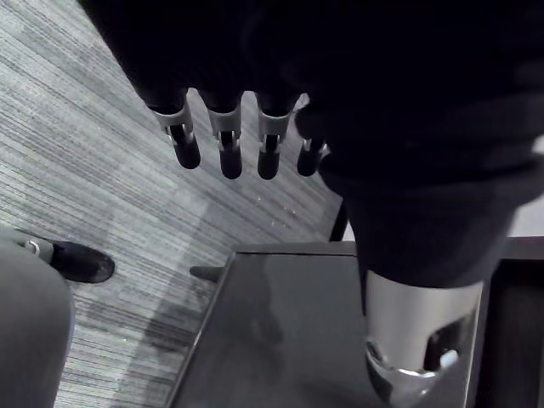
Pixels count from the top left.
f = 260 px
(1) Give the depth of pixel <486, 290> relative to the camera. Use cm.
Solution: 15.6cm
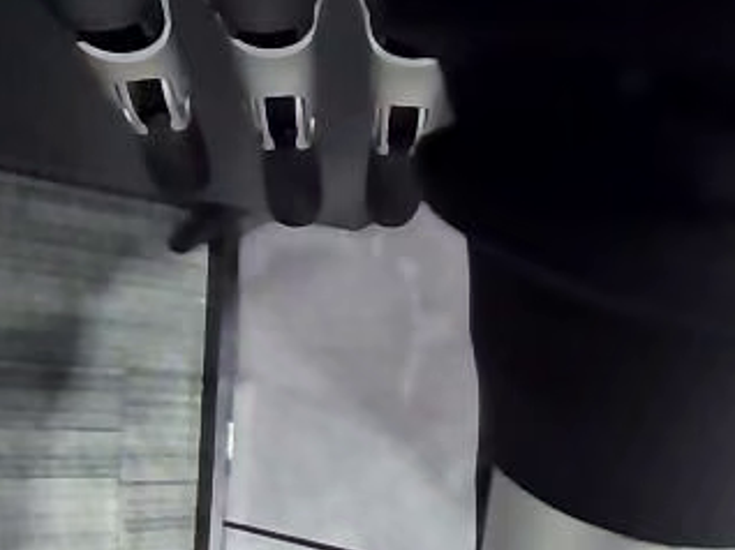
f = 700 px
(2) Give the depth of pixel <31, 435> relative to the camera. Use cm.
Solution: 63.3cm
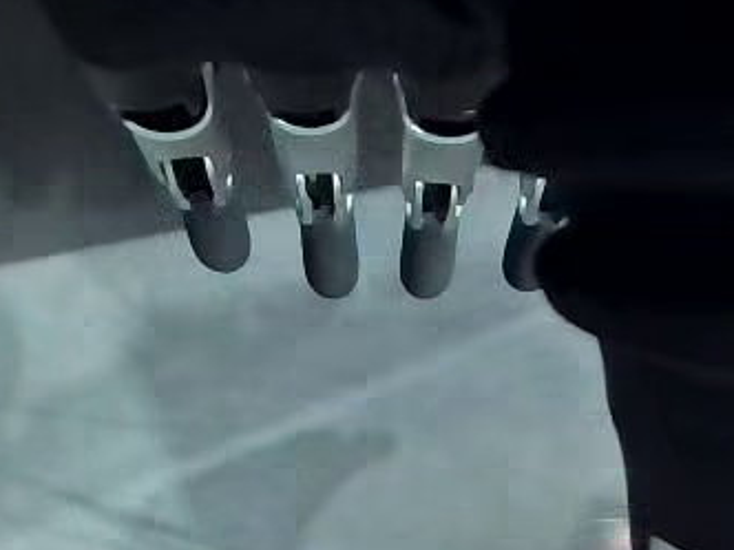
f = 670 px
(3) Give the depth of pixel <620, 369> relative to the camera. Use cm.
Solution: 6.2cm
